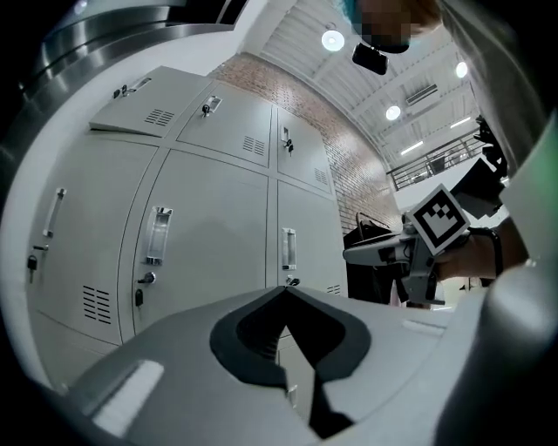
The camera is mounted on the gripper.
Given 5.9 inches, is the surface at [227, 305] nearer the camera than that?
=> Yes.
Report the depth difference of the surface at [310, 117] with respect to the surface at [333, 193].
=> 45.8 inches.
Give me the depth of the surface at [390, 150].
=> 159.4 inches.
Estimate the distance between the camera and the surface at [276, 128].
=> 18.0 inches.
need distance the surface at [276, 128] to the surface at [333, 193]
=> 13.9 inches.
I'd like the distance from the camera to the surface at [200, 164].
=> 10.4 inches.
